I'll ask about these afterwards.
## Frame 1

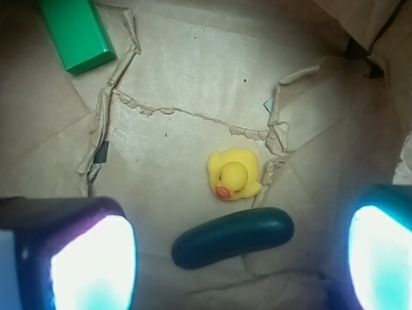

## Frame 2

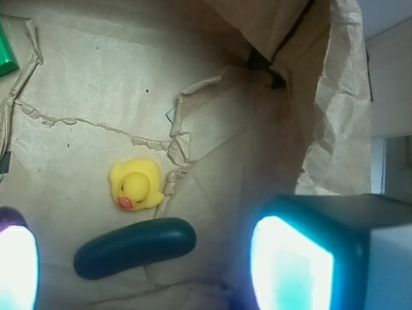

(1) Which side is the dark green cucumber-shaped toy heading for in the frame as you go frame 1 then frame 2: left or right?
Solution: Left
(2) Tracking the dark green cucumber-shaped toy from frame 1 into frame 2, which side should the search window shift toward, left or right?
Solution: Left
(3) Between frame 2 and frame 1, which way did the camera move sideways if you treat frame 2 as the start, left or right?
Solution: Left
